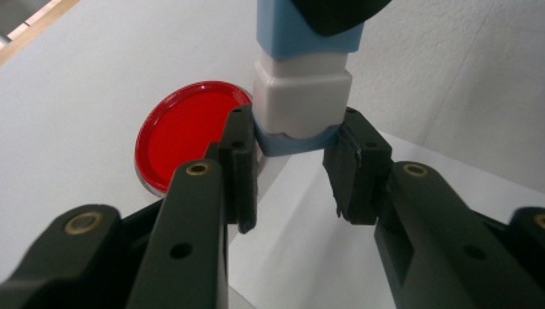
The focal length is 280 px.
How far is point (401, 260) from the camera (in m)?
0.07
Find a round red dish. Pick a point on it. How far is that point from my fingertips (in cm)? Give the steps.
Where the fingertips would meet: at (284, 142), depth ≈ 10.8 cm
Round red dish: at (184, 124), depth ≈ 17.0 cm
Ahead = object depth - fingertip depth = 17.0 - 10.8 = 6.2 cm
Right of the fingertips ≈ -5.8 cm
Down from the fingertips ≈ -1.4 cm
Straight-line distance = sqrt(ahead^2 + right^2 + down^2) = sqrt(6.2^2 + (-5.8)^2 + (-1.4)^2) = 8.6 cm
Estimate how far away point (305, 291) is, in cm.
12.1
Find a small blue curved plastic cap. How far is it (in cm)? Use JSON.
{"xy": [288, 40], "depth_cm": 6.6}
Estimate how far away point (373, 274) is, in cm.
11.8
